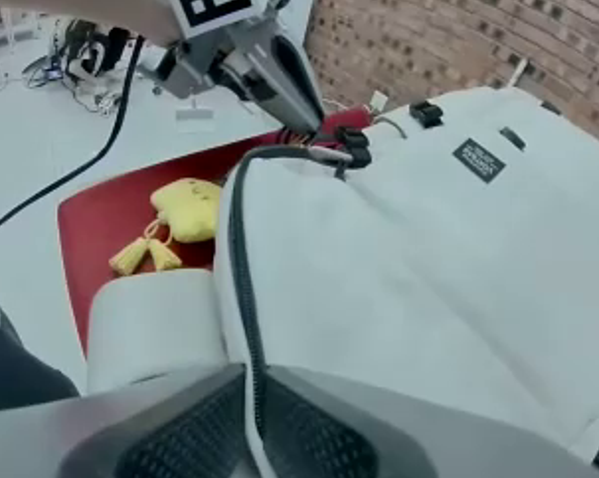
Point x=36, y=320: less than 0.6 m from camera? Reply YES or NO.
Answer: NO
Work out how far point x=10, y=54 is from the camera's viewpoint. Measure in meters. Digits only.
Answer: 1.806
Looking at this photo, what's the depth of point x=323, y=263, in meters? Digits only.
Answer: 0.185
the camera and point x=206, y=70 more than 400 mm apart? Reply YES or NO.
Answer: NO
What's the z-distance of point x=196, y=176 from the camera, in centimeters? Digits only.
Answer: 27.0
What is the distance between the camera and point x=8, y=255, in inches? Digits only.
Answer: 36.2
